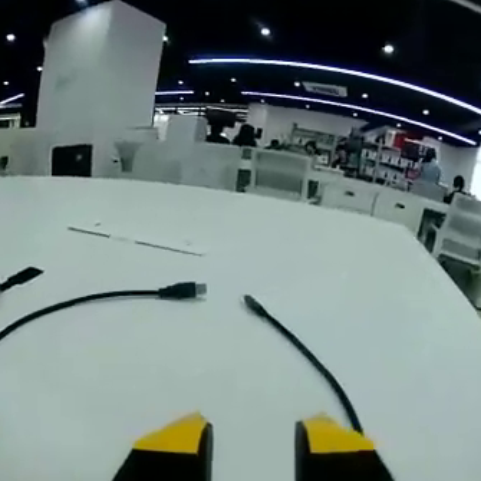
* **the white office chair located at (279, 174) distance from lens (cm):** 220
